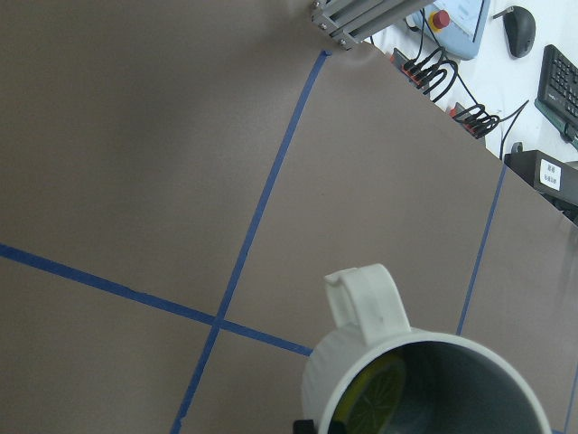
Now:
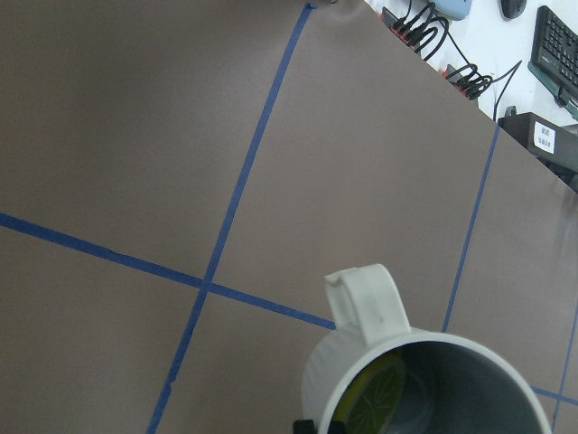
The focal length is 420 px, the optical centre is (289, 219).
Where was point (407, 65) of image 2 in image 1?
[417, 107]
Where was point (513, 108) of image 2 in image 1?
[519, 145]
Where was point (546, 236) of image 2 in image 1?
[552, 273]
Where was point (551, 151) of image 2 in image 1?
[557, 188]
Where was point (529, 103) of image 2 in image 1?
[535, 139]
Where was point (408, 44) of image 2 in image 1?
[418, 86]
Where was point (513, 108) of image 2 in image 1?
[519, 144]
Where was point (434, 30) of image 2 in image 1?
[444, 72]
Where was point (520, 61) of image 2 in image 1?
[527, 100]
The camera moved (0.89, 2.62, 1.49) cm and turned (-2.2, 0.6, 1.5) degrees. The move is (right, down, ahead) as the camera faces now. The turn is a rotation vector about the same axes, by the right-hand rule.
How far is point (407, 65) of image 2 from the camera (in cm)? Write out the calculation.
Same point in image 1: (417, 107)
Lens distortion: small
With the camera's turn undone = (417, 107) rotated by (2.2, -0.6, -1.5) degrees = (410, 87)
Shift in y = 87 - 65 = 22 px
Pixels from centre = 87 - 219 = -132 px
Depth = (focal length * move down - pixels from centre * move ahead) / shift = (420 * 2.62 - (-132) * 1.49) / 22 = (1100.4 - (-196.68)) / 22 = 1297.08 / 22 = 59.0 cm
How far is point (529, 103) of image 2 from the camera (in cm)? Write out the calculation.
Same point in image 1: (535, 139)
Lens distortion: small
With the camera's turn undone = (535, 139) rotated by (2.2, -0.6, -1.5) degrees = (529, 116)
Shift in y = 116 - 103 = 13 px
Pixels from centre = 116 - 219 = -103 px
Depth = (focal length * move down - pixels from centre * move ahead) / shift = (420 * 2.62 - (-103) * 1.49) / 13 = (1100.4 - (-153.47)) / 13 = 1253.87 / 13 = 96.5 cm
